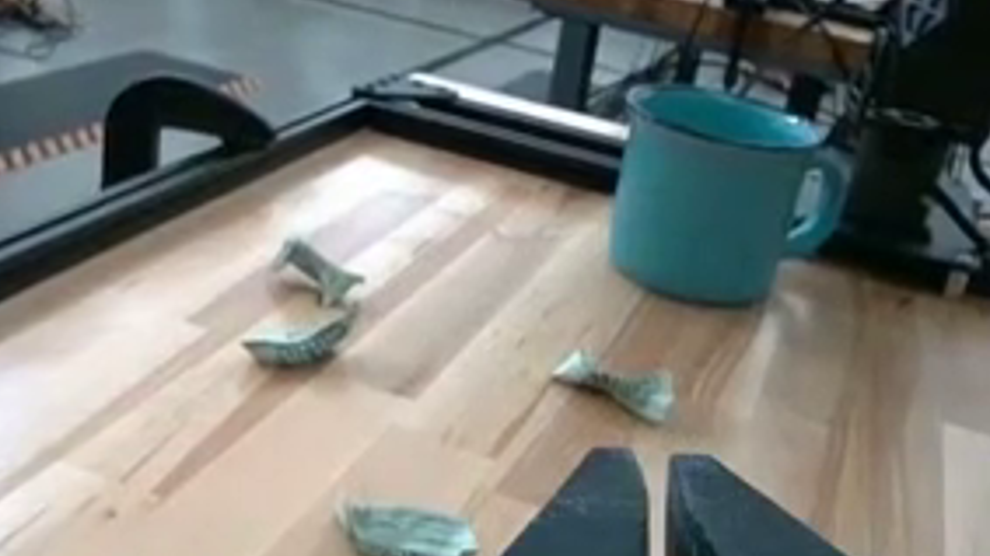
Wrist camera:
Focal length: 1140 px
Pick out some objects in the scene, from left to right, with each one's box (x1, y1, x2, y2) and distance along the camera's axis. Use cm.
green wrapped candy: [241, 304, 357, 367], 49.9 cm
green wrapped candy: [276, 238, 364, 308], 56.4 cm
green wrapped candy: [553, 350, 675, 427], 51.5 cm
teal enamel mug: [612, 87, 850, 304], 61.5 cm

